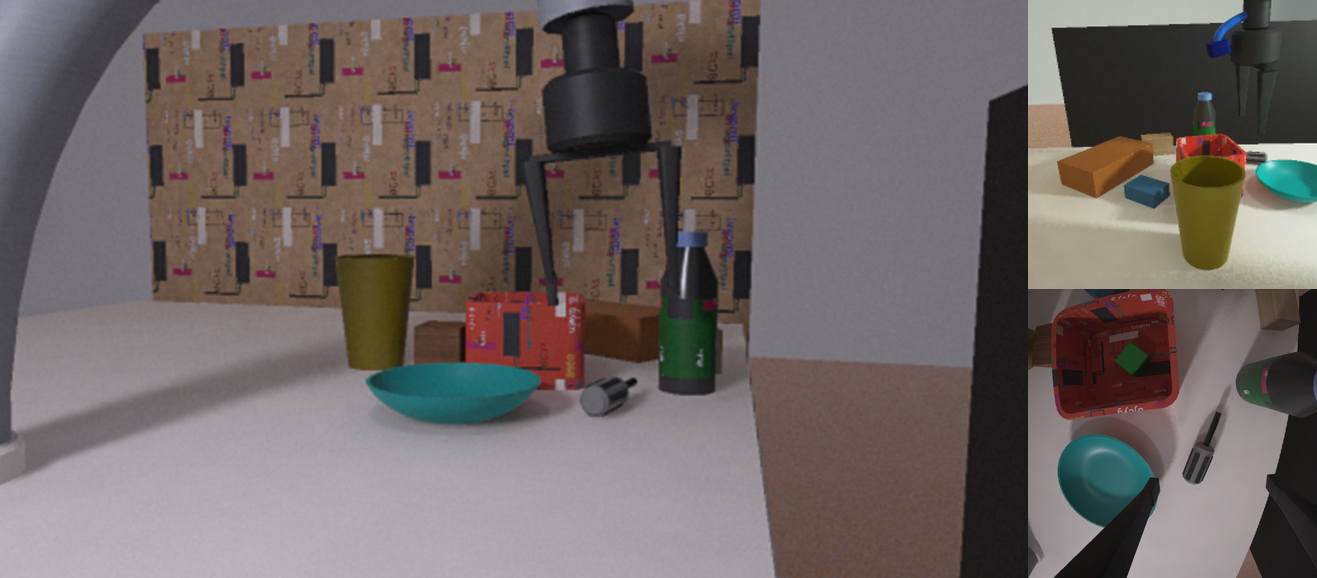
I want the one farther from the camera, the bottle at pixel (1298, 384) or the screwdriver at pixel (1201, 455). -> The screwdriver.
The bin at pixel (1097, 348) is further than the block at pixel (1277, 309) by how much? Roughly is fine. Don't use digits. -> Six centimetres.
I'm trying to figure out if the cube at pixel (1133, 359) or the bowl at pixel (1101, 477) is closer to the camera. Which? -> The cube.
